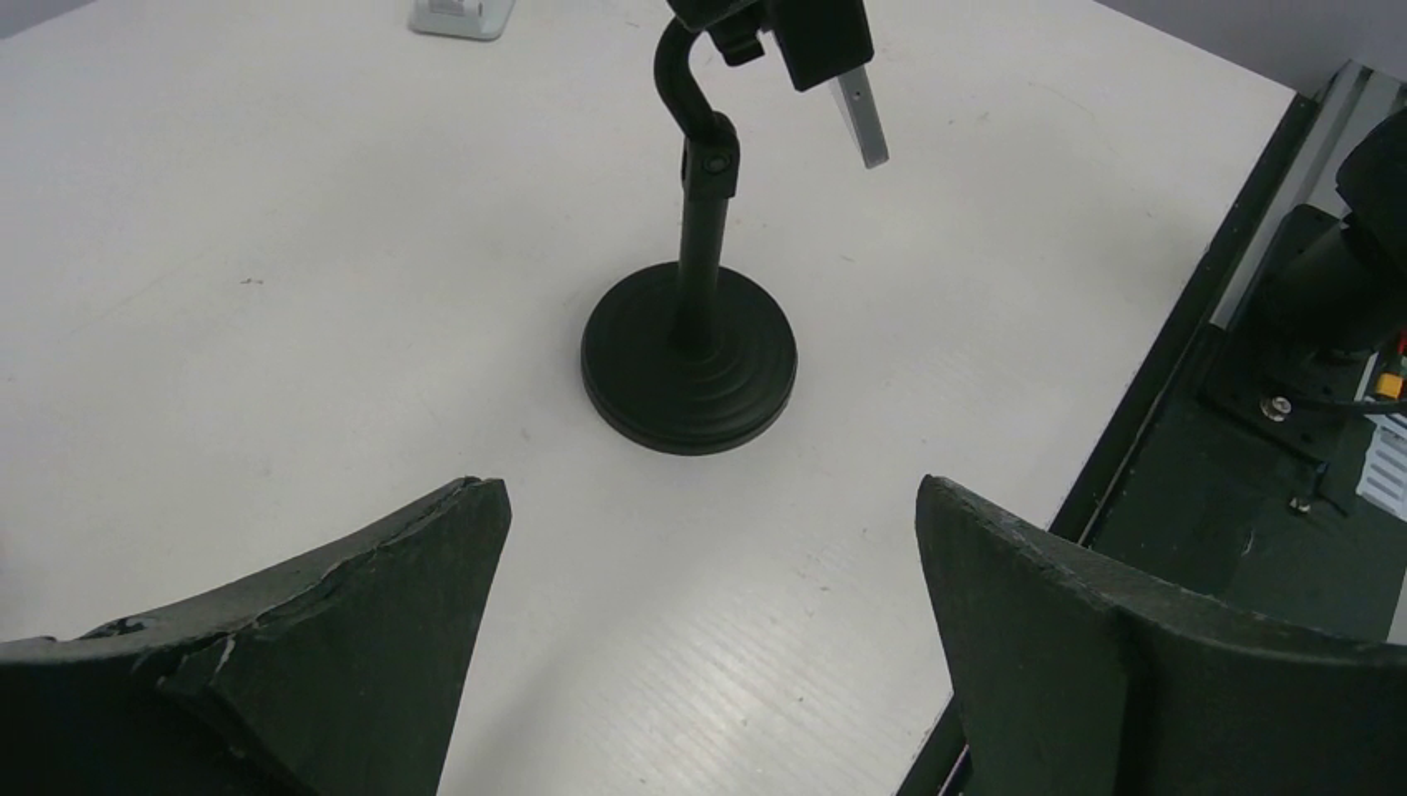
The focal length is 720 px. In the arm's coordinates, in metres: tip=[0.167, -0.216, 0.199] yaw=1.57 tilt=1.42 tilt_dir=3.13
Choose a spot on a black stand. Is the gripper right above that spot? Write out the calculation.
Black stand: at (686, 340)
Spot straight below the gripper: (678, 669)
Offset right in the image: about -0.002 m
Offset up in the image: about 0.153 m
Image right, in the arm's axes = (cos(yaw), sin(yaw)) = (cos(1.57), sin(1.57)) = (0.001, 1.000)
Image up, in the arm's axes = (-sin(yaw), cos(yaw)) = (-1.000, 0.001)
Move = offset right * image right + offset up * image up = -0.002 * (0.001, 1.000) + 0.153 * (-1.000, 0.001) = (-0.153, -0.002) m
Target = tip + move = (0.167, -0.216) + (-0.153, -0.002) = (0.014, -0.218) m
Distance to move = sqrt((-0.153)^2 + (-0.002)^2) = 0.153 m
Lined up (within 0.02 m)? 0.153 >= 0.02, so no
